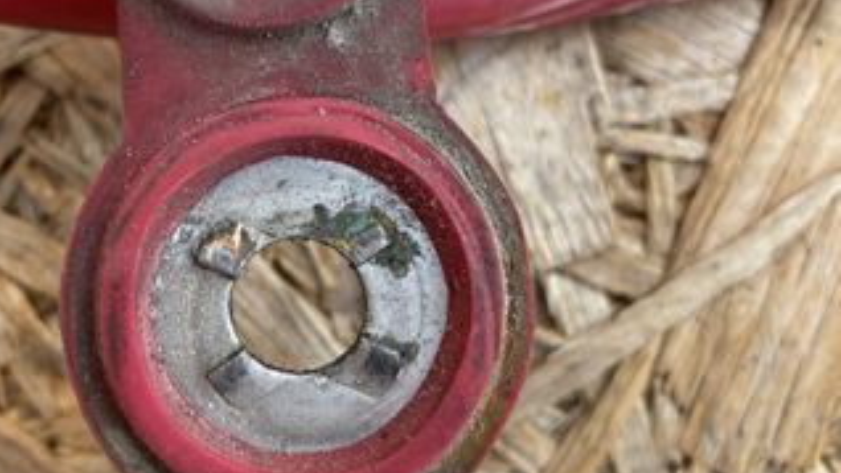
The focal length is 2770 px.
which one closer to camera, the metal terminal ring or the circular bolt hole? Reply in plain English. -> The metal terminal ring, it seems.
What's the camera's distance to the surface at (231, 204)? Reply in plain English. -> Looks like 16.4 cm.
What distance separates the surface at (358, 136) from the camera? Reply in plain English. -> About 16.1 cm from the camera.
How far into the scene is the surface at (633, 181), counting from the camera? Reply in plain English. -> Estimated at 19.8 cm.
What distance is the surface at (9, 120) from the camera at? Reply in plain English. -> It's 19.7 cm away.
In the actual world, the circular bolt hole at pixel (300, 305) is how far from the surface at (9, 120)? Reply in plain English. -> It's about 2.4 cm.
How far is the surface at (358, 136) to the metal terminal ring at pixel (228, 254)? Reply in plain English. -> About 1.1 cm apart.
How far does the surface at (633, 181) sit from the surface at (231, 204)? Reply in plain English. -> Close to 4.4 cm.
